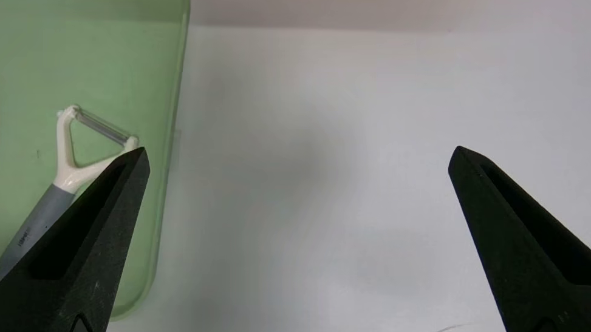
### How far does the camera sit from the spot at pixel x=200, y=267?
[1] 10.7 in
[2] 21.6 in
[1] 10.7 in

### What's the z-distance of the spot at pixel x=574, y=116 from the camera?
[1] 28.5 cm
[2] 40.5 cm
[1] 28.5 cm

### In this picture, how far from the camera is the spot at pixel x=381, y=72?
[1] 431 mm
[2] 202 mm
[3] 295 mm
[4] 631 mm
[3] 295 mm

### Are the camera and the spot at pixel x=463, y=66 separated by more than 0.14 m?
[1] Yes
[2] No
[1] Yes

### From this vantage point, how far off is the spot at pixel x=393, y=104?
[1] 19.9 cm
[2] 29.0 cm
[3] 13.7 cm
[2] 29.0 cm

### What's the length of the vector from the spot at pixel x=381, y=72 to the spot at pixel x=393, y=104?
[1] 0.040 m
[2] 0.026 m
[2] 0.026 m

